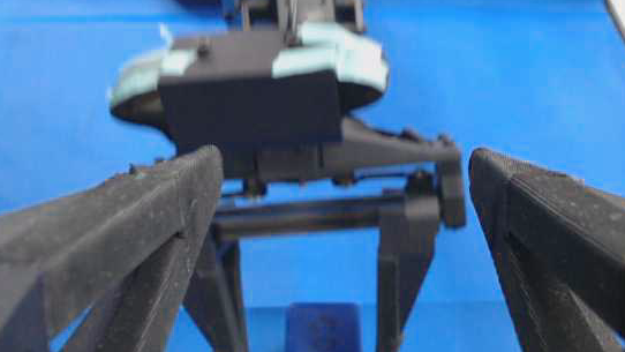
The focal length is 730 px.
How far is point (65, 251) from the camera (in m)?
0.097
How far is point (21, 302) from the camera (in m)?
0.084
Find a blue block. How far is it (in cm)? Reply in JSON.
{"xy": [323, 331], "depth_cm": 35.8}
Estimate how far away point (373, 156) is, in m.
0.276
